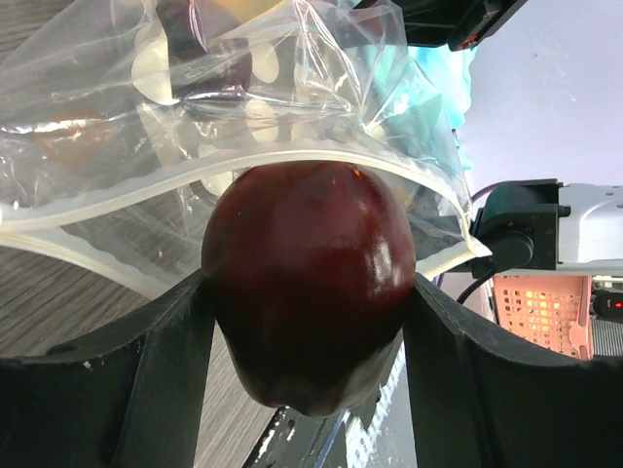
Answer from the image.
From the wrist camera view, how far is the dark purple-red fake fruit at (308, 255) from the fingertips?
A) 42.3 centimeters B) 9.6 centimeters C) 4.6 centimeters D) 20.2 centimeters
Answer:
C
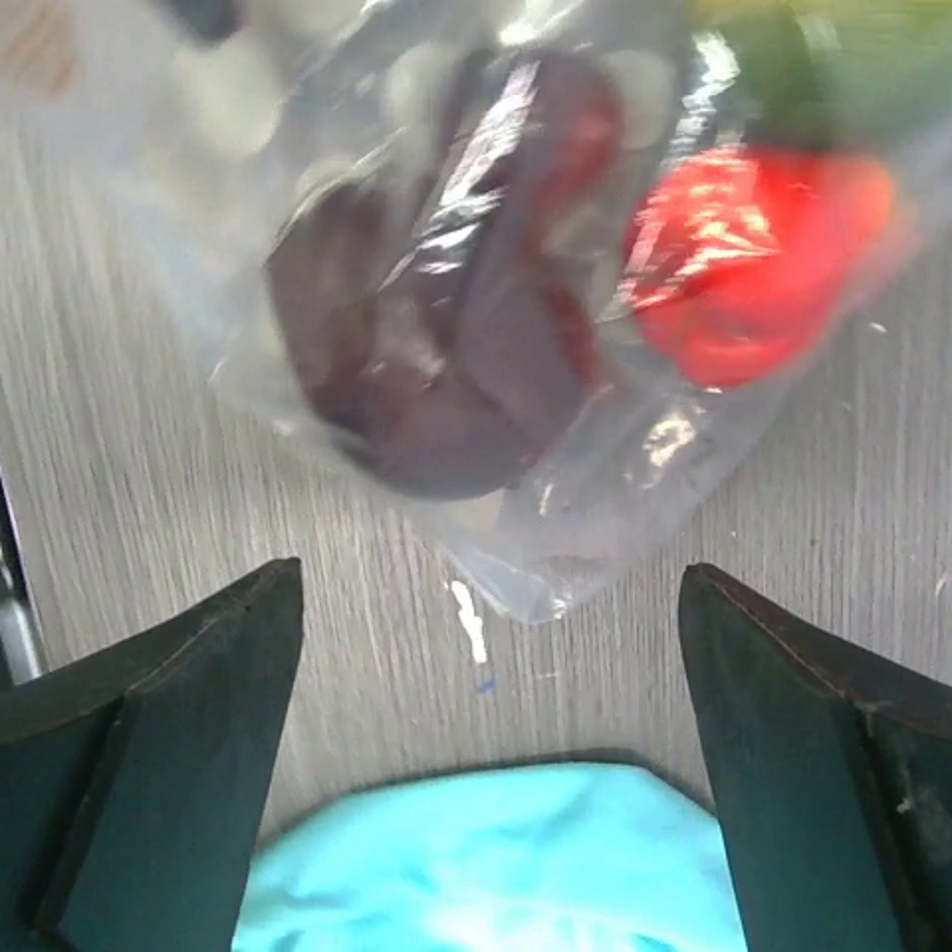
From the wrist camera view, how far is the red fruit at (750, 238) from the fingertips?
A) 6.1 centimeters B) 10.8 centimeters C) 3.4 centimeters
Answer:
B
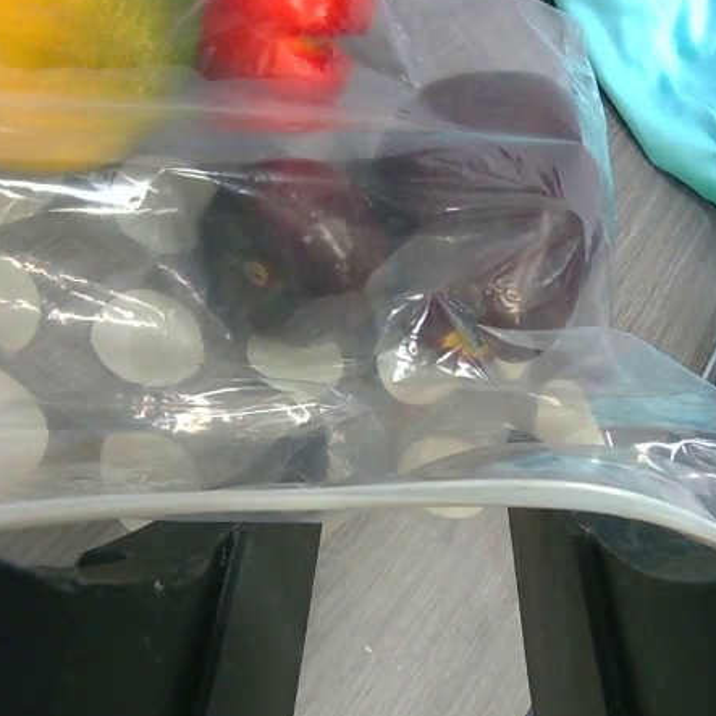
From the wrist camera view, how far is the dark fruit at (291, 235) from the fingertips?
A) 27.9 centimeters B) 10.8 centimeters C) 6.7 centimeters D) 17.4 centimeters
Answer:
C
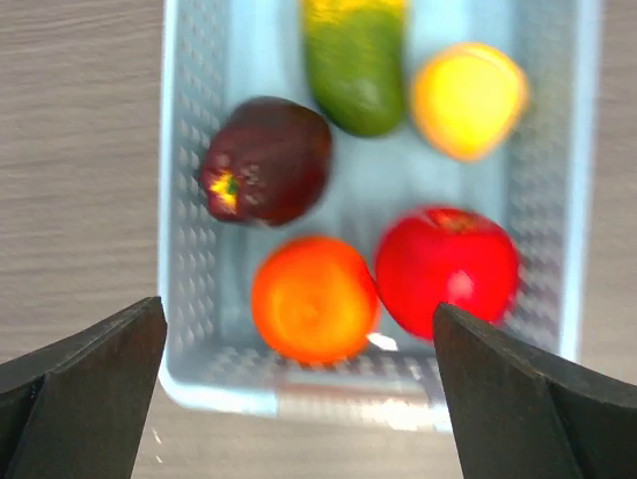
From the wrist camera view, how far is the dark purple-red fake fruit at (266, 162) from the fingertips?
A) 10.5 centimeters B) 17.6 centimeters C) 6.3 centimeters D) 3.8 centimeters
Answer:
A
